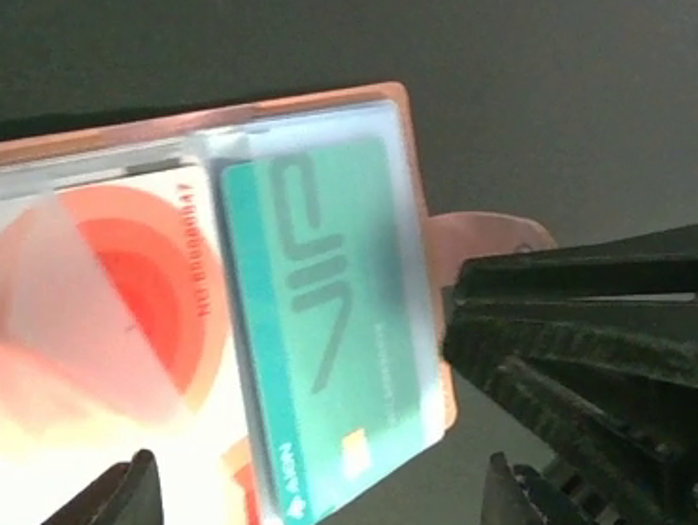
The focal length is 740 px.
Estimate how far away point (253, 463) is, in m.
0.16
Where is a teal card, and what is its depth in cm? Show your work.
Pixel: (310, 216)
Edges: (300, 151), (359, 494)
Apparent size = √((359 - 300)² + (494 - 151)²) = 348 px
True size ≈ 8.7 cm
Distance = focal length × true size / apparent size = 740 × 8.7 / 348 = 18.5 cm
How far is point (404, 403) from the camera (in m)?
0.20
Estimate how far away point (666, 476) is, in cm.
16.5
